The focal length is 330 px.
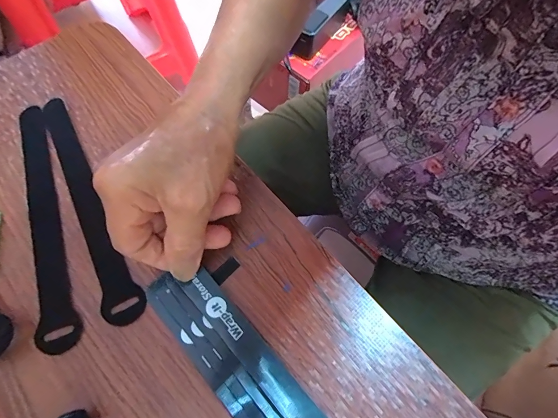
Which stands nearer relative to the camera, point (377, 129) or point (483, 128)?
point (483, 128)

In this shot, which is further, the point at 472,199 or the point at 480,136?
the point at 472,199

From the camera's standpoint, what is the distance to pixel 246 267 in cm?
23.0

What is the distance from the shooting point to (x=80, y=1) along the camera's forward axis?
0.975m

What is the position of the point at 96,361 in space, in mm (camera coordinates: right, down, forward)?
(-114, 96, 204)

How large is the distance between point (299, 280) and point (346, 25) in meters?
0.528

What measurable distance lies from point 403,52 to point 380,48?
0.021 m

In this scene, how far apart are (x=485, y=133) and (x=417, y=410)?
0.564ft

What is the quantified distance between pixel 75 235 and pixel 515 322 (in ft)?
1.252

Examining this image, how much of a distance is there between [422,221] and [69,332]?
277 millimetres

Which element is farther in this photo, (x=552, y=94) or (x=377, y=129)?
(x=377, y=129)

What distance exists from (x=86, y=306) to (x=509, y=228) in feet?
0.931

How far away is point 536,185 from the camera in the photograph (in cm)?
18.5

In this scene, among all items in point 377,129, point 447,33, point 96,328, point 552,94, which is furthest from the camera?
point 377,129

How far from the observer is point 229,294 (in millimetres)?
223

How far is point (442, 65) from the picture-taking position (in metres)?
0.199

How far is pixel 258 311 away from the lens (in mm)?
221

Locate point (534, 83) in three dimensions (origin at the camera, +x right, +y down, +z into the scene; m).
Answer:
(0.133, -0.065, 0.170)

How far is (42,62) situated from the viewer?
29.7 cm

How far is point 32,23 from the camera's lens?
66.1 cm

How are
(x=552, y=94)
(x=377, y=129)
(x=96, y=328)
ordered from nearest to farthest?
(x=552, y=94), (x=96, y=328), (x=377, y=129)

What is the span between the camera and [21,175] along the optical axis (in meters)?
0.251

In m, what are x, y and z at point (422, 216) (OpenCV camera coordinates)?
(0.123, 0.007, 0.279)
